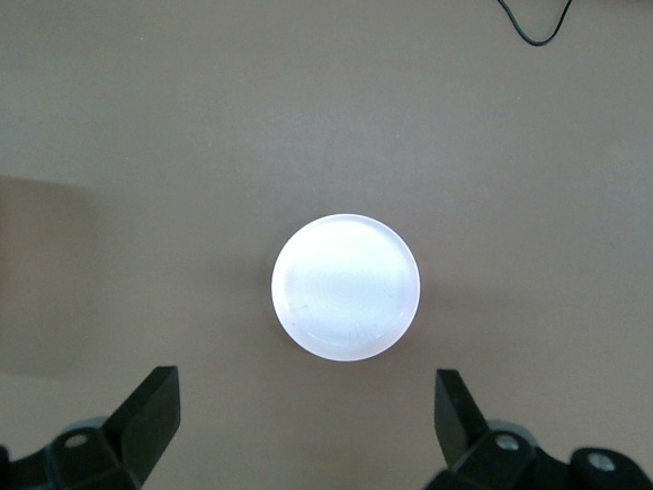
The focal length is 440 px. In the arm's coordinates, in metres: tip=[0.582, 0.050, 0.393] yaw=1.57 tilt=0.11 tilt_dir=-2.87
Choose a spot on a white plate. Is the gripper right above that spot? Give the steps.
White plate: pixel (346, 281)
Going straight down, the gripper lands at: (338, 265)
Error right in the picture ≈ 0.009 m
Error up in the picture ≈ -0.020 m
Picture right, in the arm's axes = (cos(yaw), sin(yaw)) = (cos(1.57), sin(1.57)) = (0.001, 1.000)
Picture up, in the arm's axes = (-sin(yaw), cos(yaw)) = (-1.000, 0.001)
Move = error right × picture right + error up × picture up = 0.009 × (0.001, 1.000) + (-0.020) × (-1.000, 0.001) = (0.020, 0.009) m
Target = tip + move = (0.582, 0.050) + (0.020, 0.009) = (0.602, 0.059) m
Length of the move = √(0.020² + 0.009²) = 0.022 m
Lined up (within 0.02 m)? 0.022 ≥ 0.02, so no
